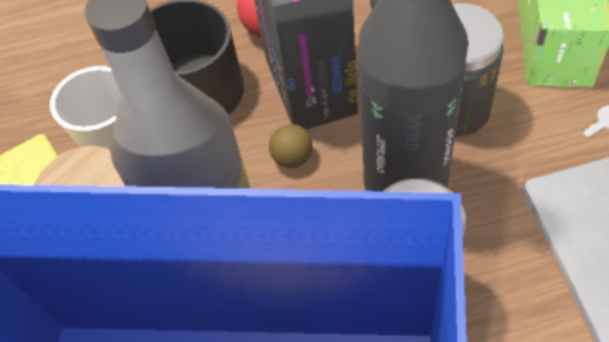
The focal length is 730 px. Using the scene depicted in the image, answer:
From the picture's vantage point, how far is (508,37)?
2.400 ft

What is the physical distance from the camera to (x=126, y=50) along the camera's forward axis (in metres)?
0.377

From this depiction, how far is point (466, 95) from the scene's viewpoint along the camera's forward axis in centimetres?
61.4

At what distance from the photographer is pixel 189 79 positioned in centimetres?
64.6

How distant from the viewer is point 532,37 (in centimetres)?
67.2

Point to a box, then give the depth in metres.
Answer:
(303, 16), 0.569 metres

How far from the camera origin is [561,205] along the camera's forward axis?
2.006 ft

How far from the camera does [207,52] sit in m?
0.743

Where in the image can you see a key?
(606,120)

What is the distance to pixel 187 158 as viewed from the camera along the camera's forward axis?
43.9cm
